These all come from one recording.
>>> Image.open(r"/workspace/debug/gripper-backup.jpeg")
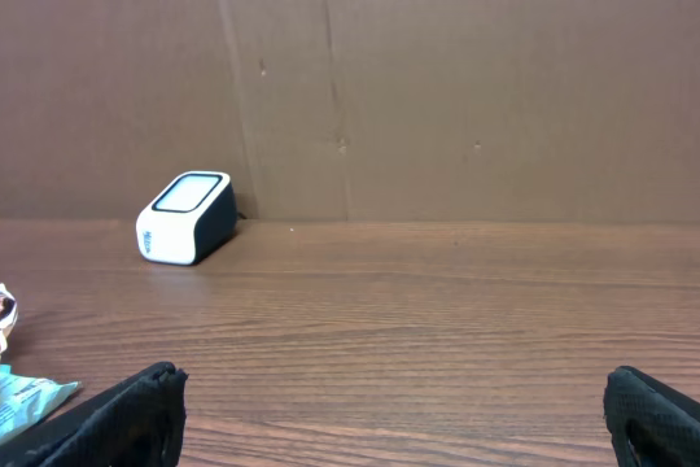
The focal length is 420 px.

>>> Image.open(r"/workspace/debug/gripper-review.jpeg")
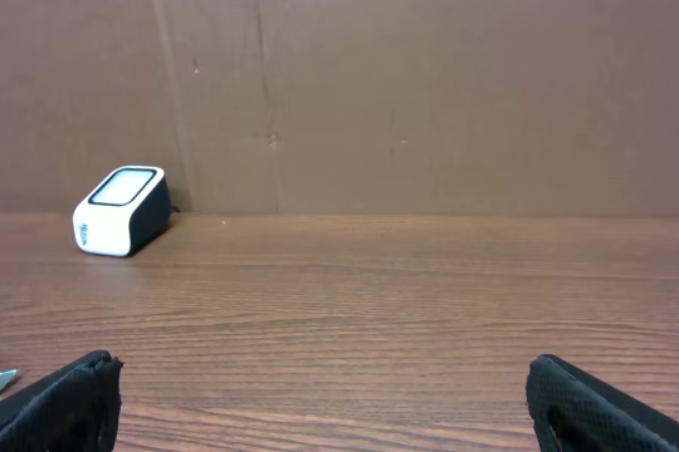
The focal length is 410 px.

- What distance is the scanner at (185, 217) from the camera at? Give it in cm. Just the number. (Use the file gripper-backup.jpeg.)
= 52.7
